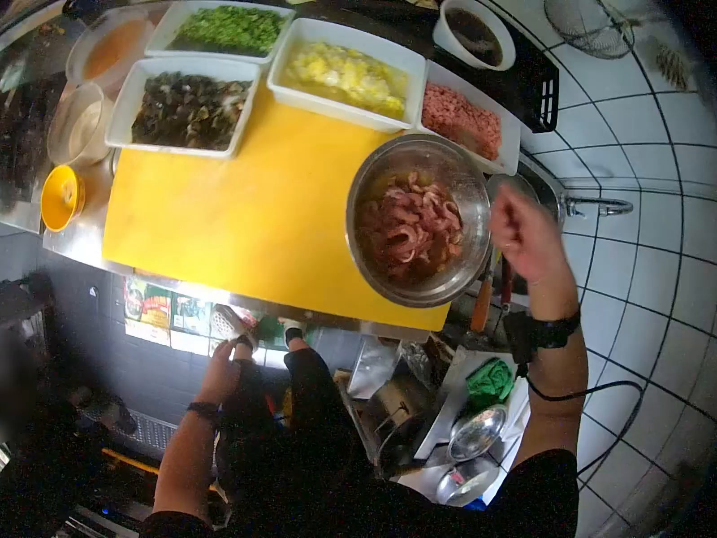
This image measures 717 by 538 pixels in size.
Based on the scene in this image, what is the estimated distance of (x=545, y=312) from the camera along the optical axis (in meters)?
0.294

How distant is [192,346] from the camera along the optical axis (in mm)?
1037

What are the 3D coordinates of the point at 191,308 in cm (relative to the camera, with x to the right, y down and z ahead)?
(-70.6, 16.9, 101.3)

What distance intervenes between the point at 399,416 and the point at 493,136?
2.374 ft

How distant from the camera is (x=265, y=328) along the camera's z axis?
1119mm

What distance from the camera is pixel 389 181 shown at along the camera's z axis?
15.79 inches

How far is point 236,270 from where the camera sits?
379mm

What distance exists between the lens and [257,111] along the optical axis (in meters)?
0.324

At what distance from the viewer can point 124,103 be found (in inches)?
8.71

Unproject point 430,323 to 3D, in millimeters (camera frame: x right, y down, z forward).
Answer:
(127, 96, 471)

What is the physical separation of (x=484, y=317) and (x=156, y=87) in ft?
2.138

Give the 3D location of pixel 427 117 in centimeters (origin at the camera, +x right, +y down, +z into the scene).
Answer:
(11.4, -24.0, 38.3)

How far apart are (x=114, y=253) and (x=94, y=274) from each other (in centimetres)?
98.0

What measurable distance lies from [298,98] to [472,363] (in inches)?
23.43

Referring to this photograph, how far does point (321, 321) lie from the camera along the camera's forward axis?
1148mm

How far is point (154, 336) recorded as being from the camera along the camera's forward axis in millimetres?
968

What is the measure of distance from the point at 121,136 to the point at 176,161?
0.101 meters
